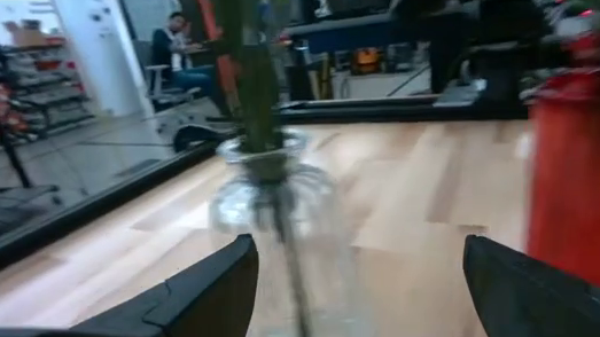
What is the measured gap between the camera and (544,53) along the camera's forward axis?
0.464 meters

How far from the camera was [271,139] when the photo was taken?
135mm

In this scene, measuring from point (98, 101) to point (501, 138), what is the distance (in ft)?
20.013

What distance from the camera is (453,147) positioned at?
1.349 feet

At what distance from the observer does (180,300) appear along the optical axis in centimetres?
6.8

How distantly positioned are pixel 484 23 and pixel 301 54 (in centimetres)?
58.2

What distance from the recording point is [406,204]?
30.6 centimetres

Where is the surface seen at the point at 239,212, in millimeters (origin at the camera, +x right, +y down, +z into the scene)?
(-23, 17, 142)

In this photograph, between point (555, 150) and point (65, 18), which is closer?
point (555, 150)

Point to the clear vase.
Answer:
(286, 261)

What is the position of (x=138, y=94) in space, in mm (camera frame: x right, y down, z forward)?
(-2393, -1095, 5774)

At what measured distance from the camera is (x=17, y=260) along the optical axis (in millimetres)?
329

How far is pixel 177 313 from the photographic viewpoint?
63mm

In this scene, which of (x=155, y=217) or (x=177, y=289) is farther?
(x=155, y=217)

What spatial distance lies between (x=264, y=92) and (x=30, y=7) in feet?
20.704

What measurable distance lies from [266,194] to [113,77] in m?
6.202

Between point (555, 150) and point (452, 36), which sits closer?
point (555, 150)

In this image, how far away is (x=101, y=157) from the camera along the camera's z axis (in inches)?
156.84
